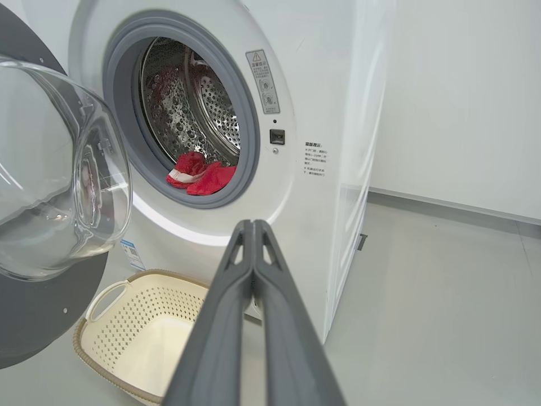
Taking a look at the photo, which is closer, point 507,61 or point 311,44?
point 311,44

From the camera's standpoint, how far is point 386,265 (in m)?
0.78

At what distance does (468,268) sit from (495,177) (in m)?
0.28

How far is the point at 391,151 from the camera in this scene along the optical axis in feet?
3.02

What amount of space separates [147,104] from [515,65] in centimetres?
86.6

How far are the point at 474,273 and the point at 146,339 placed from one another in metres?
0.84

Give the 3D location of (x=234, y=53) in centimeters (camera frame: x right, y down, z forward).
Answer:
(-4.6, -18.8, 35.8)

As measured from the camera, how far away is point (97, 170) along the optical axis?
0.35 meters

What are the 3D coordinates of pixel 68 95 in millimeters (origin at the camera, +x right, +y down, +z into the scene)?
(-241, -130, 312)

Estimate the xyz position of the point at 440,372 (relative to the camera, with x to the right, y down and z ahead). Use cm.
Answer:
(32.3, 32.2, 52.3)

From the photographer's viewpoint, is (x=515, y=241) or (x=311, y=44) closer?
(x=311, y=44)

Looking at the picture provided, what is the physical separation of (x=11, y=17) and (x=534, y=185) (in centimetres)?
115.5

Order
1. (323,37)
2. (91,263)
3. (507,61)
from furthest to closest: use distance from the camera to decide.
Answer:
(507,61) > (91,263) > (323,37)

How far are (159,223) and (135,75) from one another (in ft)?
0.94

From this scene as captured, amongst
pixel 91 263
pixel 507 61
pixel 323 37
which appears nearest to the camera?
pixel 323 37

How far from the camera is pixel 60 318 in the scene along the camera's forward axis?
32.2 cm

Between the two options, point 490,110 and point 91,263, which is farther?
point 490,110

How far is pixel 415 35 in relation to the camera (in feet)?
2.54

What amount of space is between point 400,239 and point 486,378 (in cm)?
42.3

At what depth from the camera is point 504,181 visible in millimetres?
830

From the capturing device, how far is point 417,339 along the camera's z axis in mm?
586

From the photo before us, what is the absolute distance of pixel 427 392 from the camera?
1.612 ft

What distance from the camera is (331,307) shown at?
542mm
